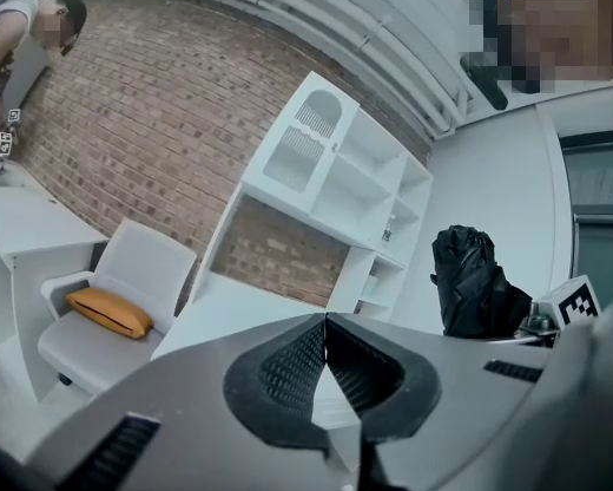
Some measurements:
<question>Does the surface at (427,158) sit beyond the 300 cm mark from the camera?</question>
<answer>No.</answer>
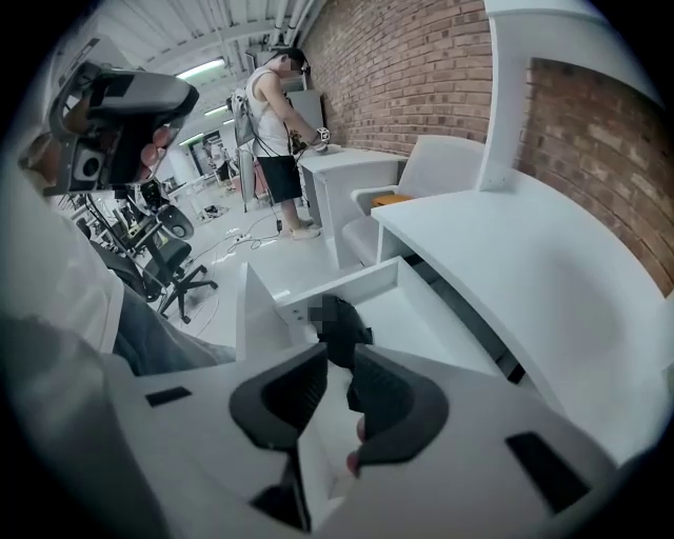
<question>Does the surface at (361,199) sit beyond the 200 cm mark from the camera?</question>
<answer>No.</answer>
